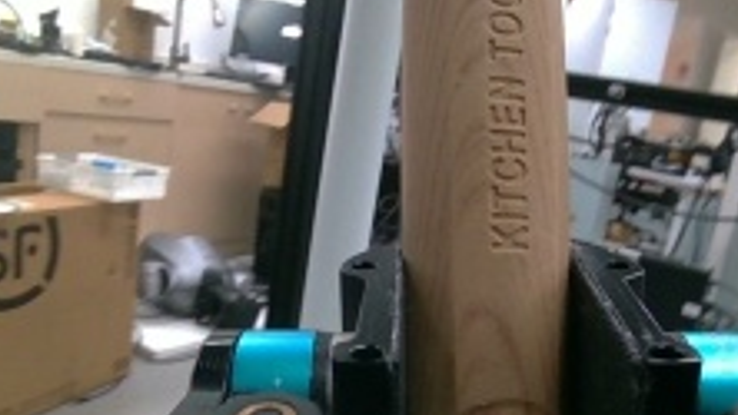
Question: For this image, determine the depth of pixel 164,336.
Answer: 93.6 in

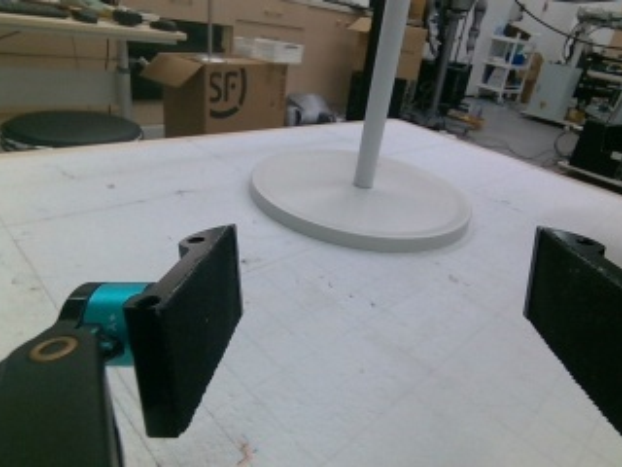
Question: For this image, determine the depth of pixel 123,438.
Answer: 6.6 in

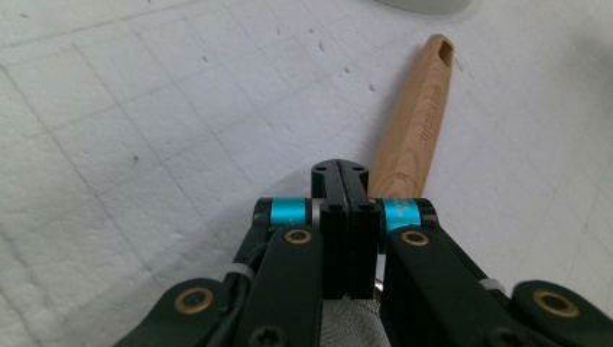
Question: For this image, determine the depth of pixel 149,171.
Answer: 3.8 in

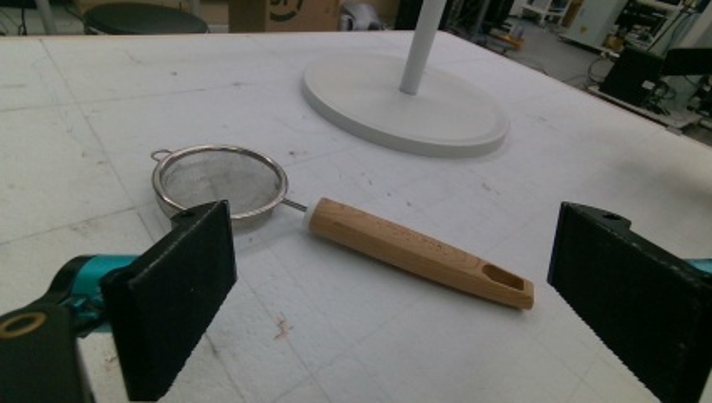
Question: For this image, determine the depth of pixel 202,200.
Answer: 8.1 in

